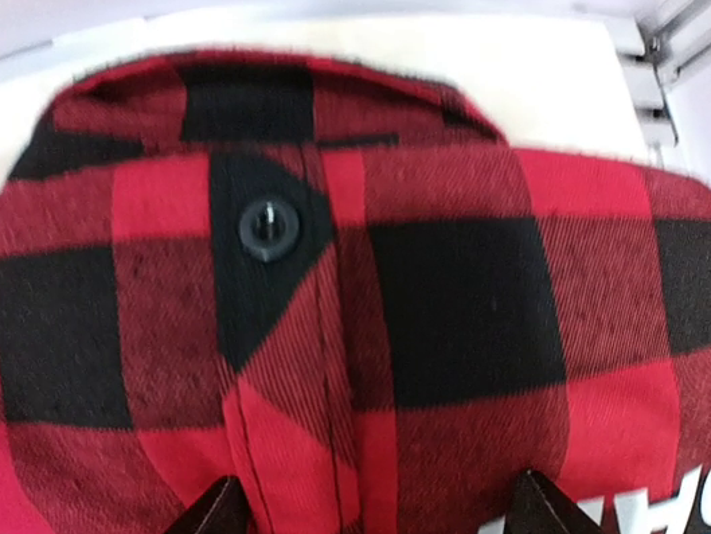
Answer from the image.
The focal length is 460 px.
distance camera to the point at [421, 377] = 3 inches.
the point at [94, 277] camera distance = 3 inches.
point-to-point distance the point at [448, 318]–the point at [96, 45] = 6 inches.
the point at [96, 45] minus the point at [272, 248] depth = 2 inches.
the point at [538, 300] depth value = 4 inches.
